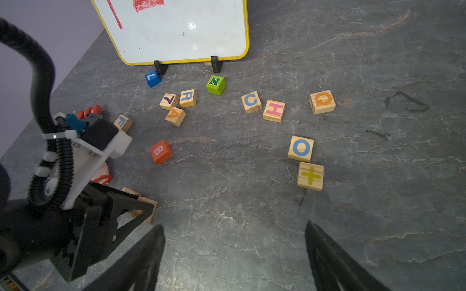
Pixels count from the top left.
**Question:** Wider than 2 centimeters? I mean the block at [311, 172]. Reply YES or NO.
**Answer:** YES

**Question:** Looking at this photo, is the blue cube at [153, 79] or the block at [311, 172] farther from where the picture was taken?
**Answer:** The blue cube is further.

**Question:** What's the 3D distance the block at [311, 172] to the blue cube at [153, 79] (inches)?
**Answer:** I get 14.9 inches.

